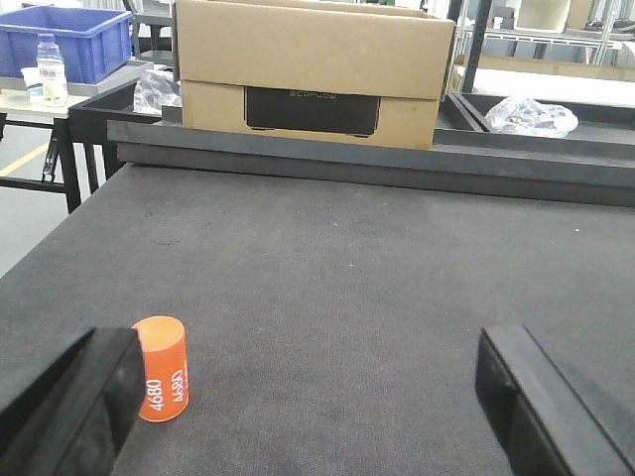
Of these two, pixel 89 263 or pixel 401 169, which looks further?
pixel 401 169

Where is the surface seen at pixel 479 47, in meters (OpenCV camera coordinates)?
(0.581, -0.571, 1.662)

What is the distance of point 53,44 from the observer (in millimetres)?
1271

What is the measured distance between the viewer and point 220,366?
1.571ft

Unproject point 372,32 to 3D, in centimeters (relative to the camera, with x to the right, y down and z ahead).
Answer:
(10.7, -30.0, 80.1)

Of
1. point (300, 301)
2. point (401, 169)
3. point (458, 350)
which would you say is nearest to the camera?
point (458, 350)

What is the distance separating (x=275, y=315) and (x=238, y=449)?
0.174 metres

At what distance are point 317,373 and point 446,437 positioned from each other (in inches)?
5.07

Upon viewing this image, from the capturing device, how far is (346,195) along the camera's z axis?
2.788 feet

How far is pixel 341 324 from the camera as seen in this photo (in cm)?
54.9

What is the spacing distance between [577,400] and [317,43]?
0.791 metres

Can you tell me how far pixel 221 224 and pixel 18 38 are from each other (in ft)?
3.422

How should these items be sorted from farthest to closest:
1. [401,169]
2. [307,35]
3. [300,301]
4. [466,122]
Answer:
[466,122] > [401,169] > [307,35] > [300,301]

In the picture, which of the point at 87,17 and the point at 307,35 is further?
the point at 87,17

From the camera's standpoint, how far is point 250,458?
0.393 metres

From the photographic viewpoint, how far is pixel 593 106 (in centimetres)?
169.7

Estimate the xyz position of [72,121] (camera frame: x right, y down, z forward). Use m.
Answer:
(-0.593, -0.244, 1.259)

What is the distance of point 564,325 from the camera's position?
1.898 ft

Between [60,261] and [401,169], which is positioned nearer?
[60,261]

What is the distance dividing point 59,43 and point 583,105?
1.655 meters

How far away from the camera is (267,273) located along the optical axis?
62.7cm

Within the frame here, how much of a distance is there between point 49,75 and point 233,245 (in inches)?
35.58

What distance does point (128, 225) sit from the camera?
2.350 ft
